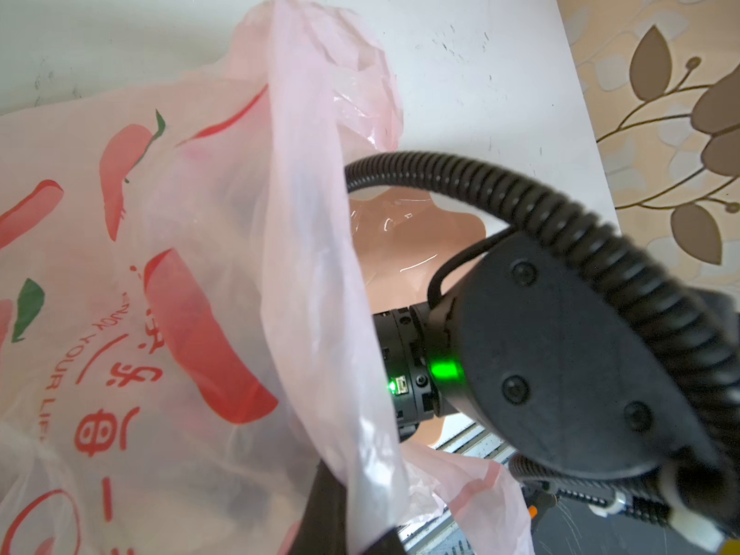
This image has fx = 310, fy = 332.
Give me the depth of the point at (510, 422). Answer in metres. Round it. The point at (510, 422) sits about 0.08 m away.
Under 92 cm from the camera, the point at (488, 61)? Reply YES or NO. YES
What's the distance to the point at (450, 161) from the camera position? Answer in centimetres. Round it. Somewhere near 8 cm.
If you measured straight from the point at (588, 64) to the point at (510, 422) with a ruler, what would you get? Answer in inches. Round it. Close to 32 in.
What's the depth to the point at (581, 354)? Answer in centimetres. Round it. 8 cm.
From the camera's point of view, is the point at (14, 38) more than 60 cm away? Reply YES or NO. NO
